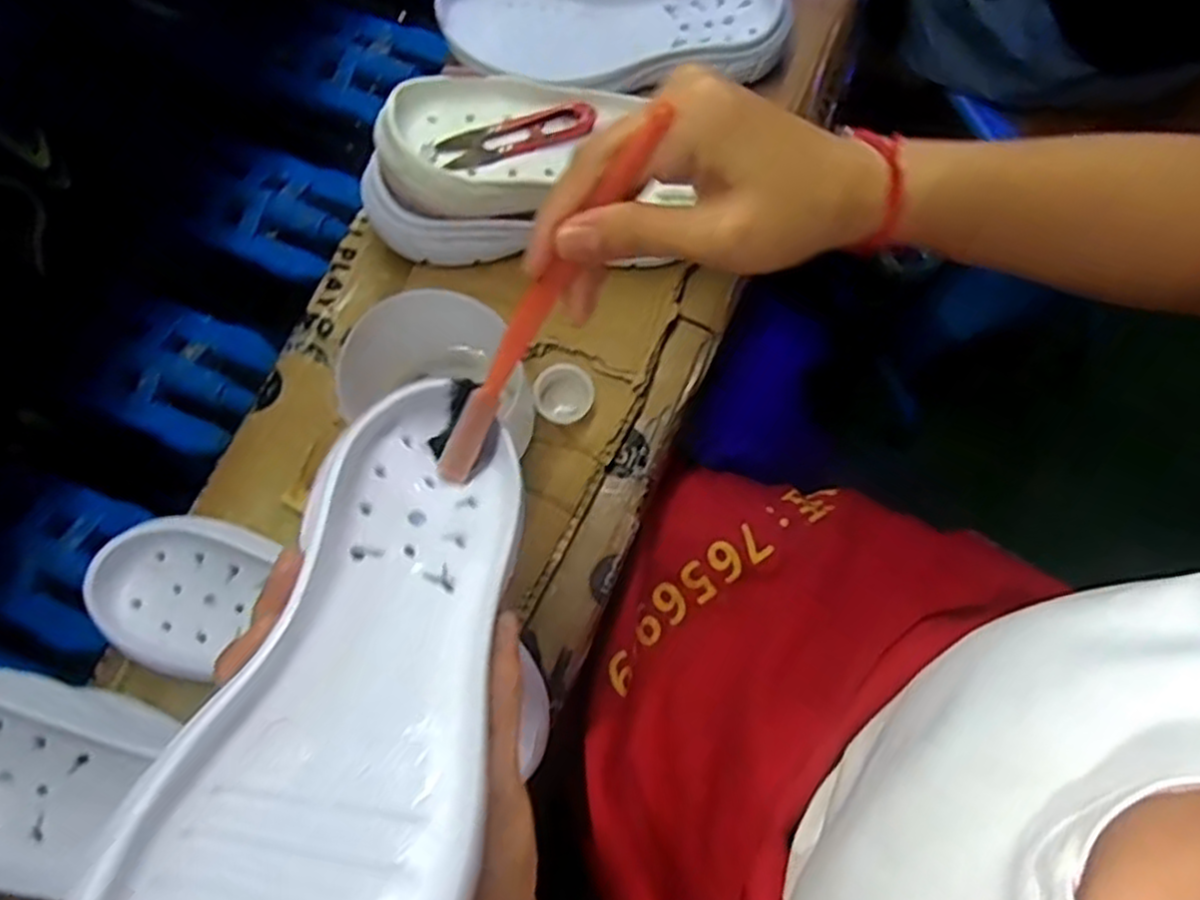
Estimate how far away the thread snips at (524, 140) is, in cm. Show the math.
Edge pixels: (432, 160), (597, 114)
True size ≈ 10.1 cm
Size in pixels = √((597 - 432)² + (160 - 114)²) = 171 px
Focal length ≈ 750 px
Distance = focal length × true size / size in pixels = 750 × 10.1 / 171 = 44.3 cm
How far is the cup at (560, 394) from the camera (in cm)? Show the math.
Edge pixels: (564, 362), (564, 426)
True size ≈ 3.9 cm
Size in pixels = 426 - 362 = 64 px
Distance = focal length × true size / size in pixels = 750 × 3.9 / 64 = 45.7 cm
